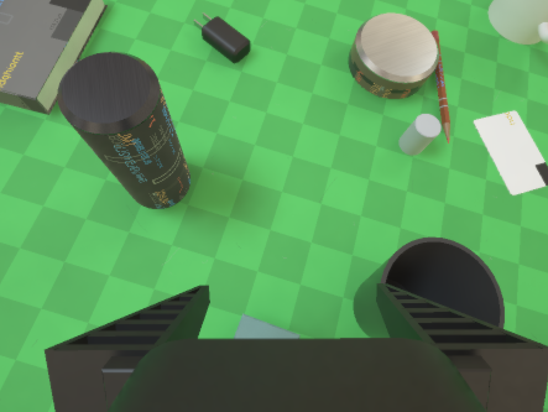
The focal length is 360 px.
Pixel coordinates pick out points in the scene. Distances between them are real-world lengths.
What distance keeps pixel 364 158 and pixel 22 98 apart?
0.307 meters

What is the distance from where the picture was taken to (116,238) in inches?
11.83

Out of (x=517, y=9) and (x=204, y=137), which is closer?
(x=204, y=137)

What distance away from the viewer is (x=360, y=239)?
0.317m

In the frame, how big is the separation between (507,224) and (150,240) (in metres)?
0.325

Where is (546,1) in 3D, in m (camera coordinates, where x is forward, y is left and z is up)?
(0.360, -0.277, 0.208)

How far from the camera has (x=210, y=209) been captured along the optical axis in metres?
0.315

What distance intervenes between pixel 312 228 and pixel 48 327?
0.220m

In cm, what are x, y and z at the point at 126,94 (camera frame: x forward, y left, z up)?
(19.2, 7.8, 5.9)

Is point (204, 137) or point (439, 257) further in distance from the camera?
point (204, 137)

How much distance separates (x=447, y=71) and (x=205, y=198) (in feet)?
0.963

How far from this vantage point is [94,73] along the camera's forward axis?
19.4 cm

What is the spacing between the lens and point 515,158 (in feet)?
1.171

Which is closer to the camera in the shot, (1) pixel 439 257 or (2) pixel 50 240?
(1) pixel 439 257

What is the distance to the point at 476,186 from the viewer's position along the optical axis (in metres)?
0.344

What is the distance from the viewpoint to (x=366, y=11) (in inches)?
15.92

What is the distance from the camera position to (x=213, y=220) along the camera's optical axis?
0.312 m
